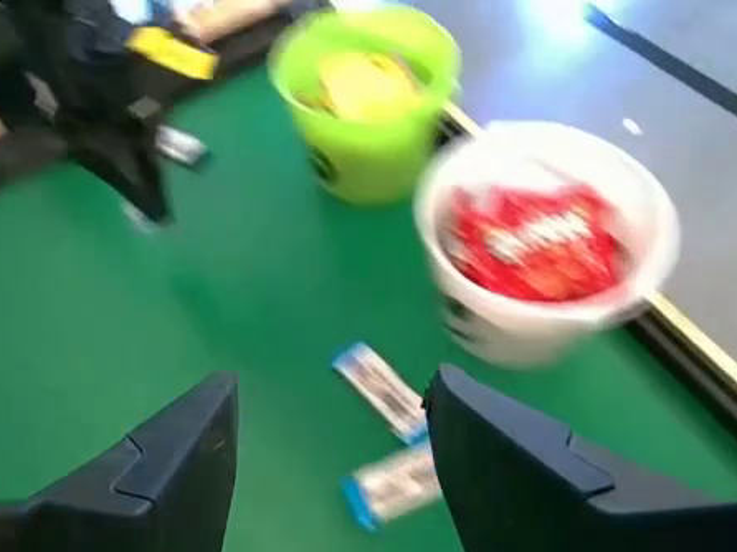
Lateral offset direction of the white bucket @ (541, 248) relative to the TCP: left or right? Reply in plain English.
Relative to the gripper, the white bucket @ (541, 248) is on the right.

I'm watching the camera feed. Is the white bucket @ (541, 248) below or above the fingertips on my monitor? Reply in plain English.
The white bucket @ (541, 248) appears above the fingertips in the photo.

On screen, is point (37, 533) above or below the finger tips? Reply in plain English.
In the image, point (37, 533) is below the finger tips.

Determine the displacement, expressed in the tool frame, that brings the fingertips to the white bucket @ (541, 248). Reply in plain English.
Measured from the fingertips in the gripper frame, the white bucket @ (541, 248) lies 145 millimetres to the right, 33 millimetres down and 226 millimetres forward.

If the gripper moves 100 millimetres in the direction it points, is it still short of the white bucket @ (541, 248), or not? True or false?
True

